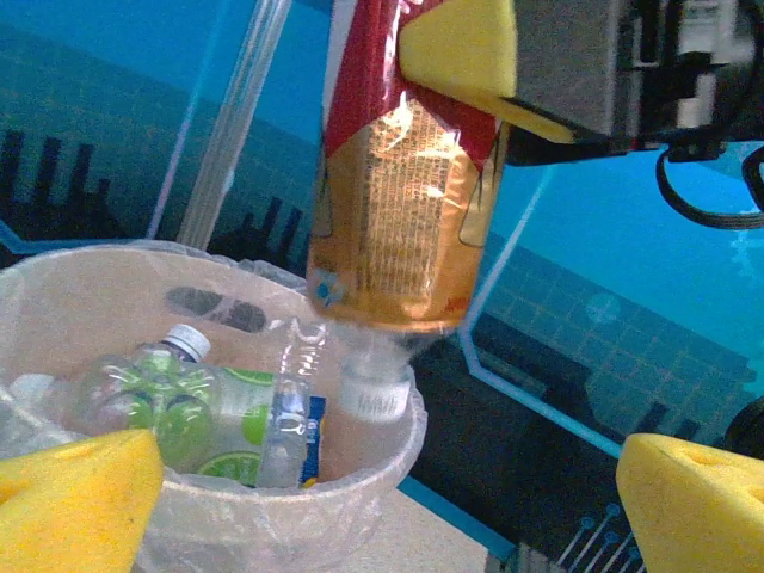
The gap from the gripper tips to the bin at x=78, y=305 is around three hundred eighteen millimetres.
